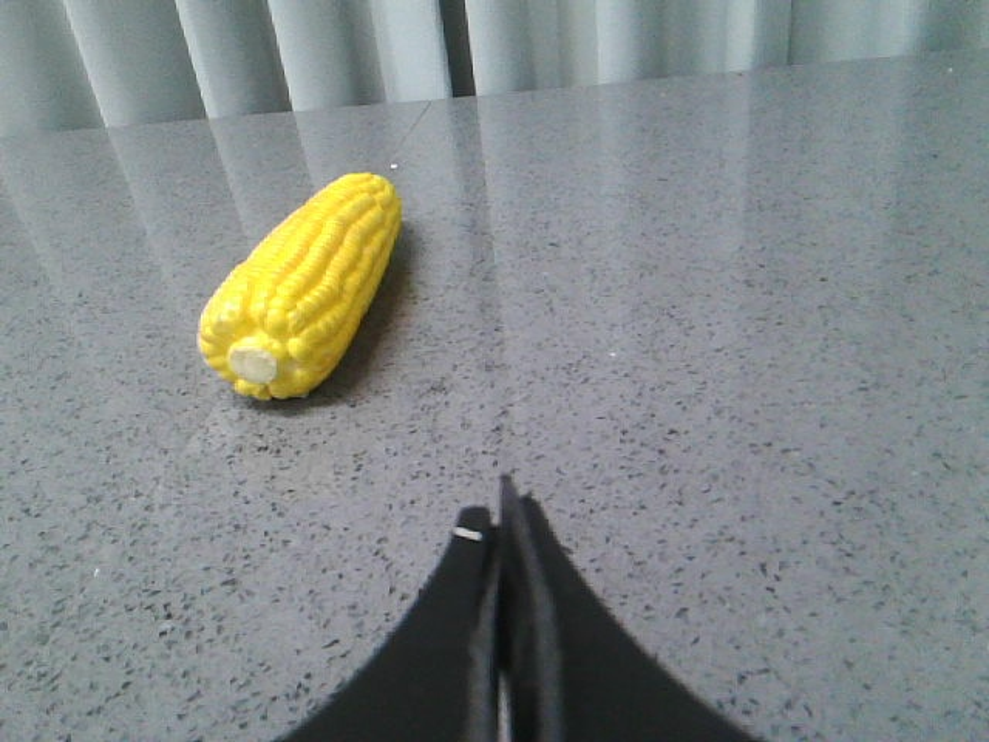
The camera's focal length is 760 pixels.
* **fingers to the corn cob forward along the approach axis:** 5.8 inches.
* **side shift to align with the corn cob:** Left: 3.0 inches.
